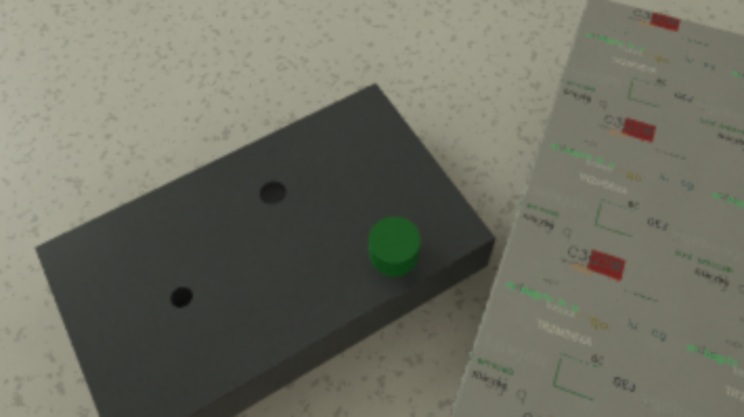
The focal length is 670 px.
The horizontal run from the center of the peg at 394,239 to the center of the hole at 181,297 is 0.091 metres.
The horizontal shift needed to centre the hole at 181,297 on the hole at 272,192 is 0.060 metres.
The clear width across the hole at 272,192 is 0.012 metres.
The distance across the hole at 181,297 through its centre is 0.009 metres.
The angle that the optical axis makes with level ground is 62°.
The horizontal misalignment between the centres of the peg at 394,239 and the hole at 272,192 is 0.063 metres.
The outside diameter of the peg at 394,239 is 0.021 metres.
